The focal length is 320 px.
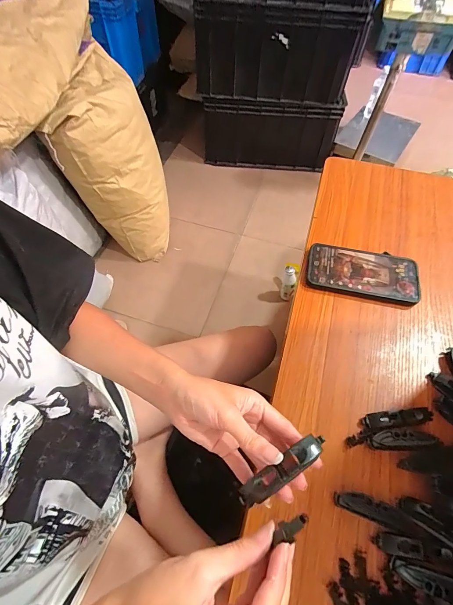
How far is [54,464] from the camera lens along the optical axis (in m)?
0.363

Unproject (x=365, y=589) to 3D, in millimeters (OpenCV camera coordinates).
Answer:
(129, 266, 298)

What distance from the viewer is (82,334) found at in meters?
0.358

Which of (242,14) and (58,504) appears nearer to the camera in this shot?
(58,504)

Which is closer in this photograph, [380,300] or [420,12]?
[380,300]

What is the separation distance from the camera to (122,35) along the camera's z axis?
141.9 cm

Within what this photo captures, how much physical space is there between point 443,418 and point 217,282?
0.924 metres

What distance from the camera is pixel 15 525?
0.975ft

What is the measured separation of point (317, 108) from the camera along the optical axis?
1.392 m

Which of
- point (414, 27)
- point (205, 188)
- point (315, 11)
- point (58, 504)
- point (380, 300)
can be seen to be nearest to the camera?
point (58, 504)

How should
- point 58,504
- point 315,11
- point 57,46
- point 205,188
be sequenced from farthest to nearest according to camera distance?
point 205,188
point 315,11
point 57,46
point 58,504

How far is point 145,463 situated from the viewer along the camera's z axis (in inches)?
22.46

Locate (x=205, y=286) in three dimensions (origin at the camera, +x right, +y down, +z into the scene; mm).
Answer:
(-80, -63, 1237)

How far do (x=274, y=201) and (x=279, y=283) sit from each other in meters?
0.578

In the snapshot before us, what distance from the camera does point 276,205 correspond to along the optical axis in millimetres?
1608

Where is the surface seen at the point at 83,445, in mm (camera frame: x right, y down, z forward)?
(-176, 175, 395)

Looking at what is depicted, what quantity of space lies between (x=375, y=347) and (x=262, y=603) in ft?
1.066

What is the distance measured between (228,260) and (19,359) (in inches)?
42.93

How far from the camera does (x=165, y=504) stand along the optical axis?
52.9 cm

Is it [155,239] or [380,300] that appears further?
[155,239]

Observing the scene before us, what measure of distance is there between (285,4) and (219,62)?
0.295 m

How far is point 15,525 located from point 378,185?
2.352 feet

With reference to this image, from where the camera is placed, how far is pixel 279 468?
0.254 m
